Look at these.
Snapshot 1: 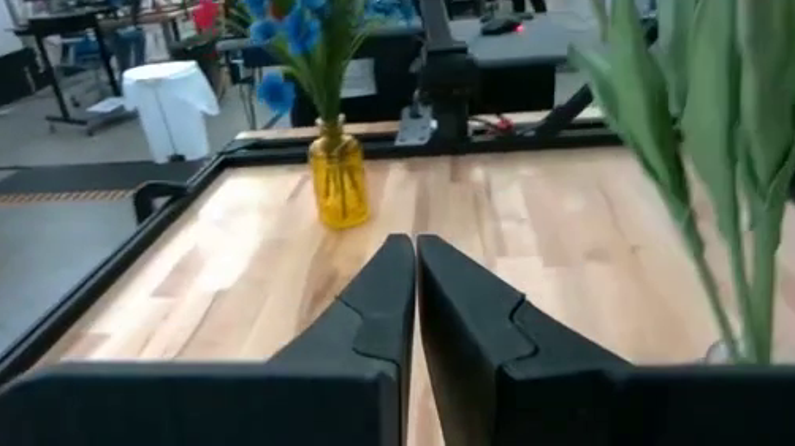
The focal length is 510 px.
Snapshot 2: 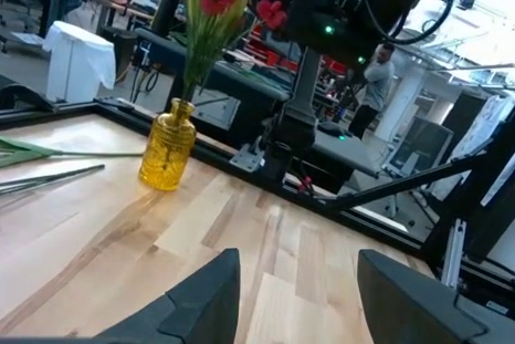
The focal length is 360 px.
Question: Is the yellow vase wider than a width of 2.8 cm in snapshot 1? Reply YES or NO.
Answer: YES

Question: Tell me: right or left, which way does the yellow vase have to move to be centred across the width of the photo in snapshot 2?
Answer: right

